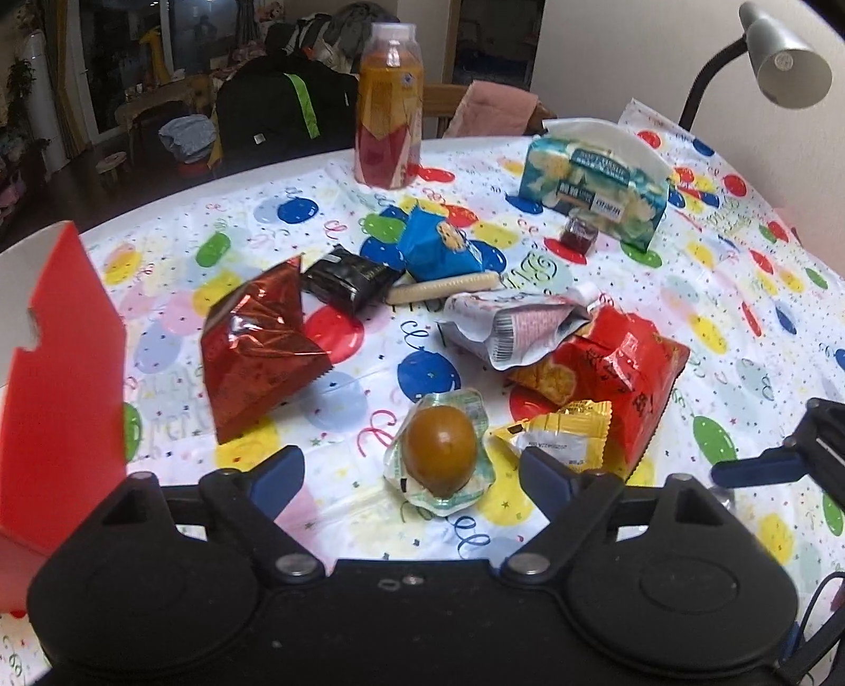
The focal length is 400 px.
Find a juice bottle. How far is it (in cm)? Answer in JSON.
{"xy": [388, 132], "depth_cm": 35.2}
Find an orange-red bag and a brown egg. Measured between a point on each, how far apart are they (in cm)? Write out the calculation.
Orange-red bag: pixel (617, 360), depth: about 19.5 cm
Brown egg: pixel (438, 441), depth: about 18.7 cm
Difference across the image: about 10.7 cm
Depth difference = 19.5 - 18.7 = 0.8 cm
Straight-line distance = sqrt(difference across the image^2 + depth difference^2) = sqrt(10.7^2 + 0.8^2) = 10.7 cm
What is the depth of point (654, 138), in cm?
53.6
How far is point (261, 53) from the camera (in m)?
2.802
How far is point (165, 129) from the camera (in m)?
1.734
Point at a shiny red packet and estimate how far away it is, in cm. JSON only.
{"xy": [259, 358], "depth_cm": 19.1}
